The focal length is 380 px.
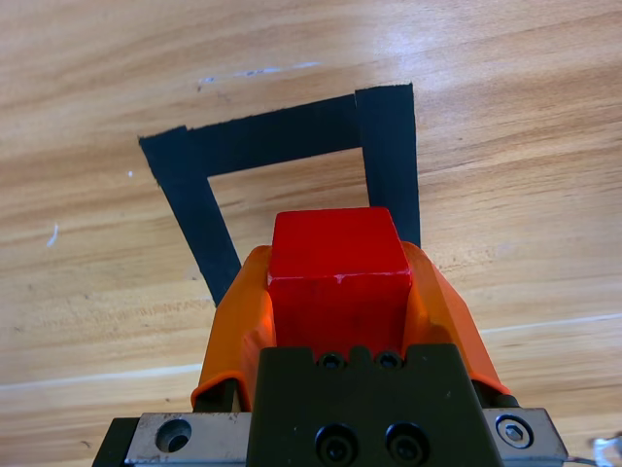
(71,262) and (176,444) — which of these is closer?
(176,444)

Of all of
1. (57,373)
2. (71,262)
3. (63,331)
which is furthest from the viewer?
(57,373)

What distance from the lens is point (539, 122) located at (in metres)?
0.137

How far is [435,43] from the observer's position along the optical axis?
124 millimetres

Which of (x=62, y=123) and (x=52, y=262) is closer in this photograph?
(x=62, y=123)

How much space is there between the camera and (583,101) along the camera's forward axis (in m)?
0.133

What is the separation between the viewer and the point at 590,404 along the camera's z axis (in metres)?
0.231

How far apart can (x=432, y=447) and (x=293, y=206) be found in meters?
0.112

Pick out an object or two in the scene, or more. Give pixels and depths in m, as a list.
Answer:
- cube [338,269]: 0.108 m

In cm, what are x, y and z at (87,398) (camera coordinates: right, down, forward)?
(-14.1, 10.3, 24.0)

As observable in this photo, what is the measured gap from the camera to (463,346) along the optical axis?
8.8 cm

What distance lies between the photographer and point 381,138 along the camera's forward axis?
0.142m

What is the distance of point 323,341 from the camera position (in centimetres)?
11.9

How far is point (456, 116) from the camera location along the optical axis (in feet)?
0.449

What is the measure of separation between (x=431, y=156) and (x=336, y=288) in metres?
0.071

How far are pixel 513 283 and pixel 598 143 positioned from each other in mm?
70

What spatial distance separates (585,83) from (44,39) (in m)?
0.183

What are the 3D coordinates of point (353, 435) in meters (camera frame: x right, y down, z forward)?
(0.007, 0.033, 0.063)
